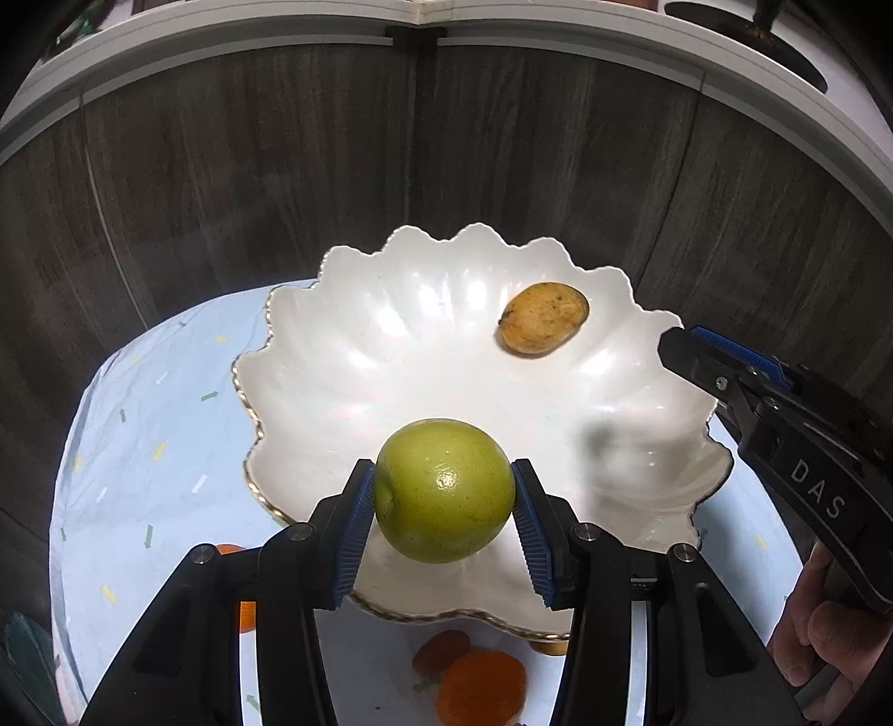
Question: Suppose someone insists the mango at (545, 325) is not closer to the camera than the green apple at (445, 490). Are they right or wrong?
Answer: right

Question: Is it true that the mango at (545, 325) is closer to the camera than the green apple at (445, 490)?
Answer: no

